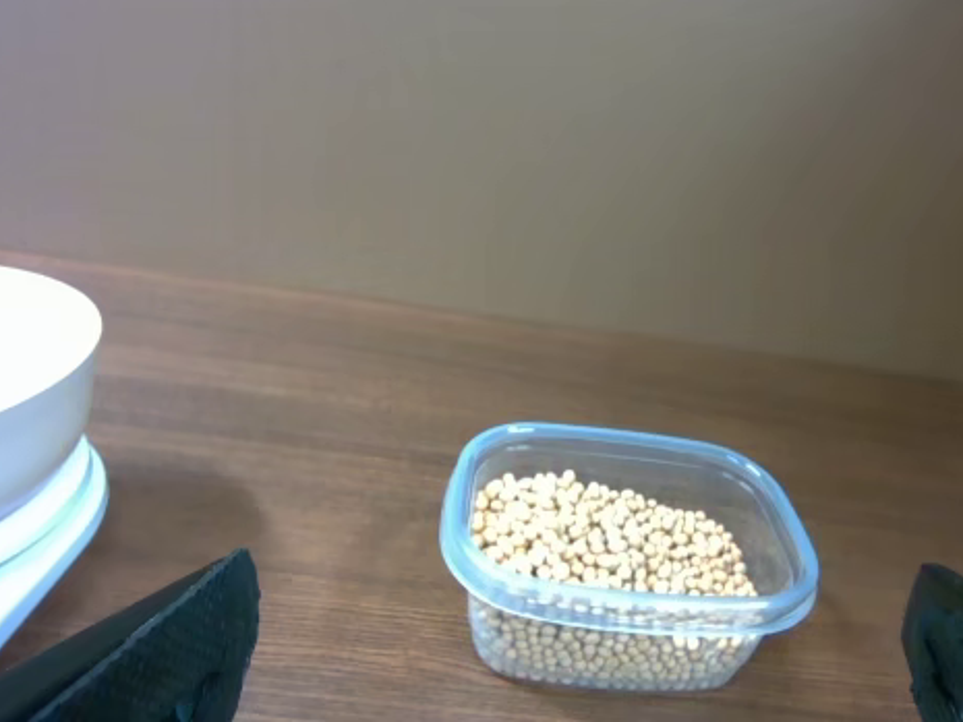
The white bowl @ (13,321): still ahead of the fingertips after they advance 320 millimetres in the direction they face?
No
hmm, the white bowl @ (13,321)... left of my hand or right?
Left
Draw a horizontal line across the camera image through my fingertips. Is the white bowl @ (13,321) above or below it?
Above
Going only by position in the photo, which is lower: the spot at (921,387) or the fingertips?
The fingertips
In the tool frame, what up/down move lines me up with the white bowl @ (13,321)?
51 millimetres down
